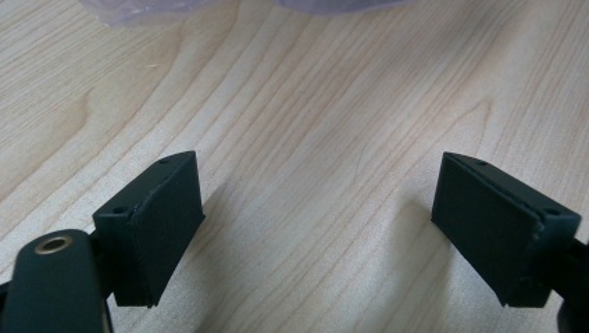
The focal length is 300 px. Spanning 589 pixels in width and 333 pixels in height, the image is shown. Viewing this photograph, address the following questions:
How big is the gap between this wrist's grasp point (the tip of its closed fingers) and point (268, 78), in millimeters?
52

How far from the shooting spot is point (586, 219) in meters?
0.10

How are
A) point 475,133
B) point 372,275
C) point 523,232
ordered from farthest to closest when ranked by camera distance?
point 475,133 > point 372,275 > point 523,232

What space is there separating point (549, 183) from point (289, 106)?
0.327 ft

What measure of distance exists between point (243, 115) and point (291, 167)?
0.03m

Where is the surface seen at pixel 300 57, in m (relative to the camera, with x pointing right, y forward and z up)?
(0.003, 0.134, 0.048)

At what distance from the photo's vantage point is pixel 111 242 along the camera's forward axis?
62mm

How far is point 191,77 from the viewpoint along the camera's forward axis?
12.8 centimetres

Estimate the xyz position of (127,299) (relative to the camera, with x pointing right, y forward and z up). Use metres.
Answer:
(-0.038, 0.067, -0.030)

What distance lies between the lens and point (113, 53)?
13.4 cm

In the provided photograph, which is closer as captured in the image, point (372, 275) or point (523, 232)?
point (523, 232)

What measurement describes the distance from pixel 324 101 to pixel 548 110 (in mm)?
91

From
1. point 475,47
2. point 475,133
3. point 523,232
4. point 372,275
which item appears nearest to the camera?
point 523,232

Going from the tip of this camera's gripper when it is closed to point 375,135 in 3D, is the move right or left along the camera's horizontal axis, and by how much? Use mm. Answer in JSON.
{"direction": "right", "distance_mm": 22}

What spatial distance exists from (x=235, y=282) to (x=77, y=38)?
5.29 inches

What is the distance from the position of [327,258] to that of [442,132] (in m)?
0.07

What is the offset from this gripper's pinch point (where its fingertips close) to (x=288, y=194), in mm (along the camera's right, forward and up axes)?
(-12, -8, -2)

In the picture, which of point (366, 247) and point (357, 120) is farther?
point (357, 120)

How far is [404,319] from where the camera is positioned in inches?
3.48

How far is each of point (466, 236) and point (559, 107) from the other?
9.0cm

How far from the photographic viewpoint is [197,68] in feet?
0.43

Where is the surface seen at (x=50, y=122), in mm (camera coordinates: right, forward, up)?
(-96, 118, 17)

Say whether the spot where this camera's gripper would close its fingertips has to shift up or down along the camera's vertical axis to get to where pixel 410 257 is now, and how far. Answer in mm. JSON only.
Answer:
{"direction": "down", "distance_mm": 22}

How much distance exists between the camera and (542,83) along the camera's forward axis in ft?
0.42

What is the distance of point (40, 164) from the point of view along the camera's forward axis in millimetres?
110

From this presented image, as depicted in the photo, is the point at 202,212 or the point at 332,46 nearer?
the point at 202,212

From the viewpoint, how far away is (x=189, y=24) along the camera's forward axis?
0.14 metres
